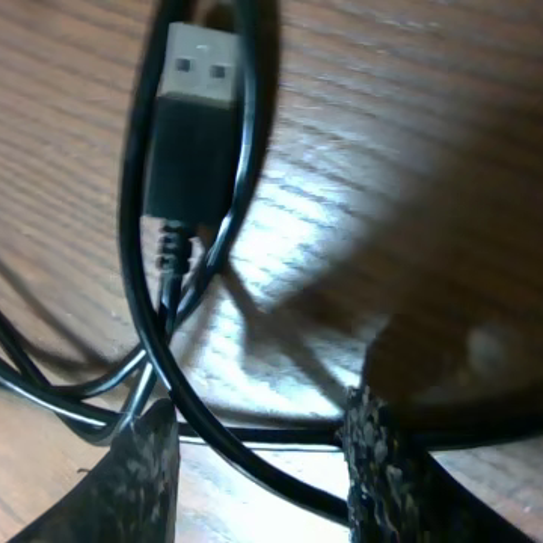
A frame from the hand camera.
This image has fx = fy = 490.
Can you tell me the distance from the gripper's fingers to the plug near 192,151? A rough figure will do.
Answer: Close to 6 centimetres.
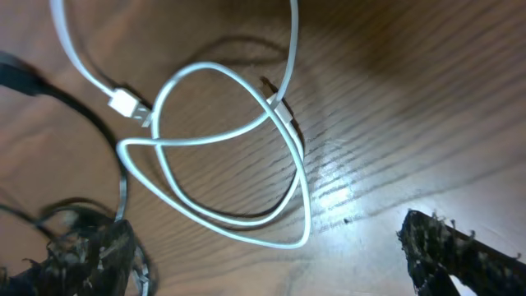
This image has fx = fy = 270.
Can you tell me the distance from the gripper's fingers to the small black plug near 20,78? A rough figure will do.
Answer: Close to 21 centimetres.
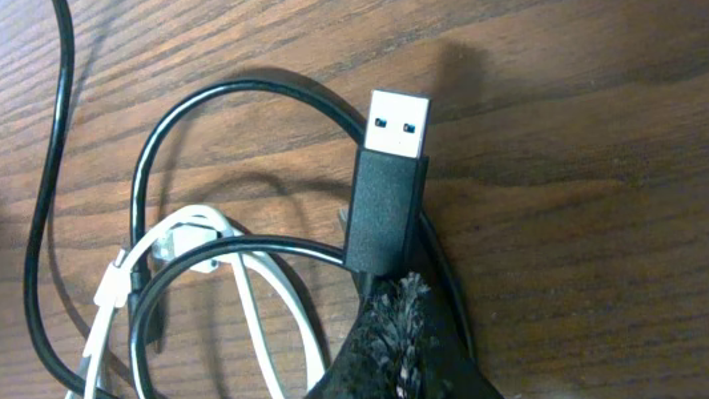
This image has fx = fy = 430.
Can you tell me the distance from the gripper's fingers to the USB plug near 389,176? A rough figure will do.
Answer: Close to 3 centimetres.
